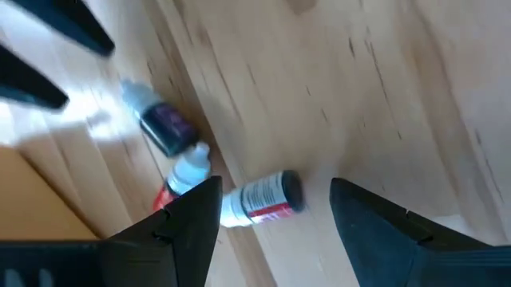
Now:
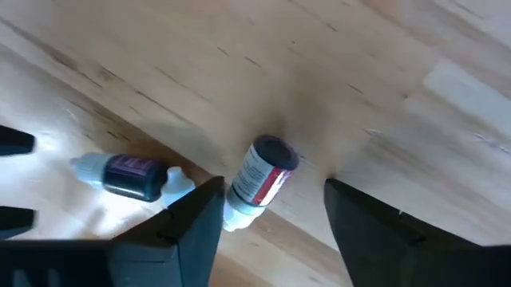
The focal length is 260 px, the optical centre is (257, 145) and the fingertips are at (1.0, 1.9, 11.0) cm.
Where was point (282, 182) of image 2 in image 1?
[281, 215]
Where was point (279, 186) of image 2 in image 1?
[277, 216]
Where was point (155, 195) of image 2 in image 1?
[174, 153]
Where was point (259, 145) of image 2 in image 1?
[286, 176]
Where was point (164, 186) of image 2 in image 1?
[187, 152]
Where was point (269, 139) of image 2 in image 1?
[294, 177]
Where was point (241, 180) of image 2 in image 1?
[253, 192]
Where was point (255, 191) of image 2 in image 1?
[258, 207]
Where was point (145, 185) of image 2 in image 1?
[174, 143]
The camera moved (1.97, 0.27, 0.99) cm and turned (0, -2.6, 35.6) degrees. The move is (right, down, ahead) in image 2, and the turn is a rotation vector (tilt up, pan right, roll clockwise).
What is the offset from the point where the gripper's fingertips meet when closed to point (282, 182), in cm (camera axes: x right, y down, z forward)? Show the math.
Same point in image 1: (281, 215)
Lens distortion: small
Corrected for the turn = (281, 215) rotated by (0, 2.6, -35.6) degrees = (329, 185)
Shift in x = 329 - 282 = 47 px
Pixels from centre = 329 - 257 = 72 px
Depth = (focal length × move right - pixels from centre × move ahead) / shift = (260 × 1.97 - 72 × 0.99) / 47 = (512.2 - 71.28) / 47 = 440.92 / 47 = 9.4 cm
Right of the camera = (x - centre x) × depth / focal length = (282 - 257) × 9.4 / 260 = 0.9 cm
Down from the camera = (y - centre y) × depth / focal length = (182 - 145) × 9.4 / 260 = 1.3 cm
Offset = (right, down, depth) - fingertips = (0.9, 1.3, 9.4) - (1.0, 1.9, 11.0) = (-0.1, -0.6, -1.6) cm
Would the fingertips close on that exact spot? maybe
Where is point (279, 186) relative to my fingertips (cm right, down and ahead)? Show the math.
Same point in image 1: (277, 216)
Lens distortion: small
Corrected for the turn = (277, 216) rotated by (0, 2.6, -35.6) degrees = (326, 188)
Shift in x = 326 - 279 = 47 px
Pixels from centre = 326 - 257 = 69 px
Depth = (focal length × move right - pixels from centre × move ahead) / shift = (260 × 1.97 - 69 × 0.99) / 47 = (512.2 - 68.31) / 47 = 443.89 / 47 = 9.4 cm
Right of the camera = (x - centre x) × depth / focal length = (279 - 257) × 9.4 / 260 = 0.8 cm
Down from the camera = (y - centre y) × depth / focal length = (186 - 145) × 9.4 / 260 = 1.5 cm
Offset = (right, down, depth) - fingertips = (0.8, 1.5, 9.4) - (1.0, 1.9, 11.0) = (-0.2, -0.4, -1.6) cm
Would the fingertips close on that exact spot? yes
